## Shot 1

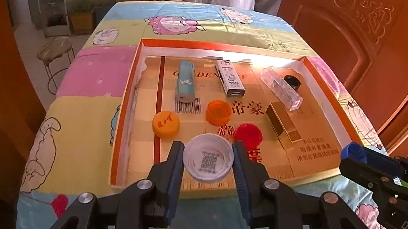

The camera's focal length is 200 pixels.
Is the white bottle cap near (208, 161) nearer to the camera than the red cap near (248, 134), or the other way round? the white bottle cap
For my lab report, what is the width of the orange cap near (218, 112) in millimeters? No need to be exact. approx. 30 millimetres
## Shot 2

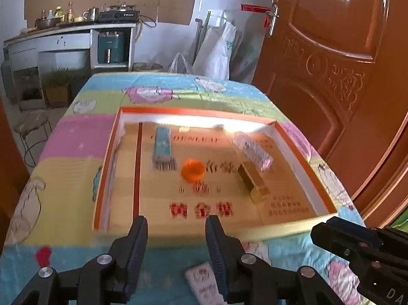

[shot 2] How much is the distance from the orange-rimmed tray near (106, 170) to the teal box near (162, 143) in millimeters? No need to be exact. approx. 90 millimetres
